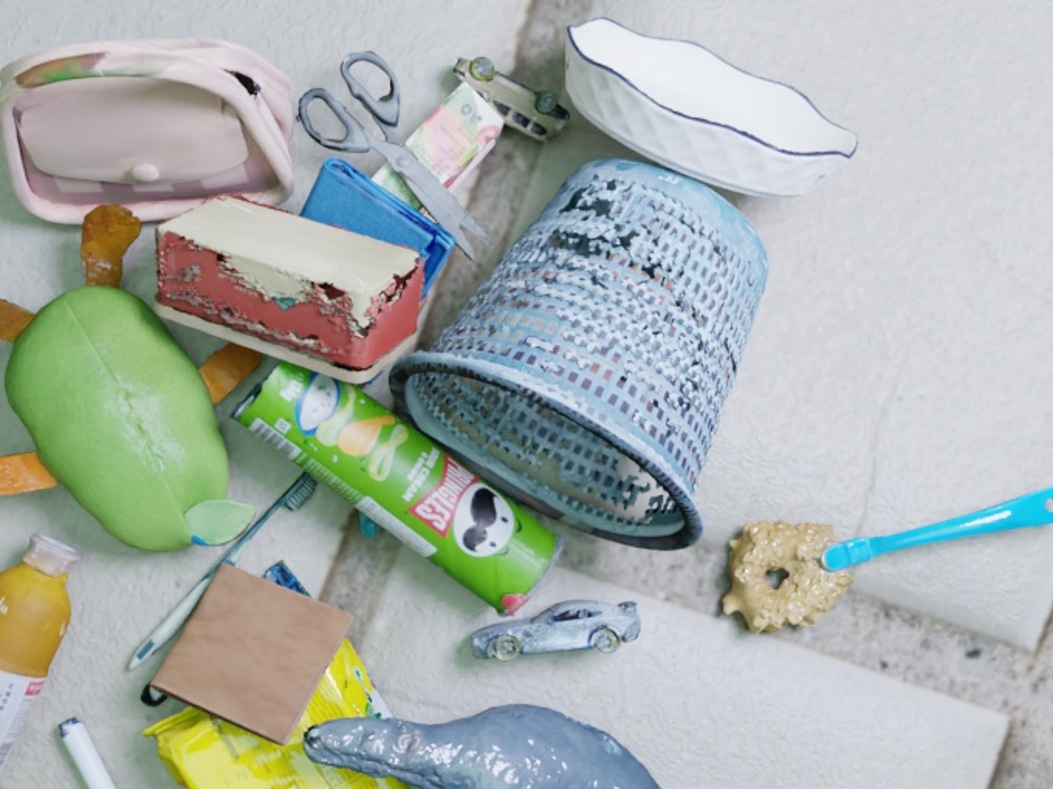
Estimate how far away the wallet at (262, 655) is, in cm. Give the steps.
Edge pixels: (286, 589), (216, 718)
True size across the view: about 9.9 cm
Size in pixels = sqrt((286 - 216)^2 + (718 - 589)^2) = 147 px
Focal length: about 1420 px
Depth = focal length * true size / size in pixels = 1420 * 9.9 / 147 = 95.6 cm
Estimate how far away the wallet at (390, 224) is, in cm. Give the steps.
Edge pixels: (315, 178), (440, 272)
True size across the view: about 10.7 cm
Size in pixels = sqrt((440 - 315)^2 + (272 - 178)^2) = 156 px
Depth = focal length * true size / size in pixels = 1420 * 10.7 / 156 = 97.4 cm
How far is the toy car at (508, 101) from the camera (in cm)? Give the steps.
Edge pixels: (452, 67), (565, 128)
True size across the view: about 9.1 cm
Size in pixels = sqrt((565 - 452)^2 + (128 - 67)^2) = 128 px
Depth = focal length * true size / size in pixels = 1420 * 9.1 / 128 = 101.0 cm
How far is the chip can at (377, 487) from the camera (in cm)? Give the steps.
Edge pixels: (258, 379), (537, 584)
True size across the view: about 23.6 cm
Size in pixels = sqrt((537 - 258)^2 + (584 - 379)^2) = 346 px
Depth = focal length * true size / size in pixels = 1420 * 23.6 / 346 = 96.9 cm
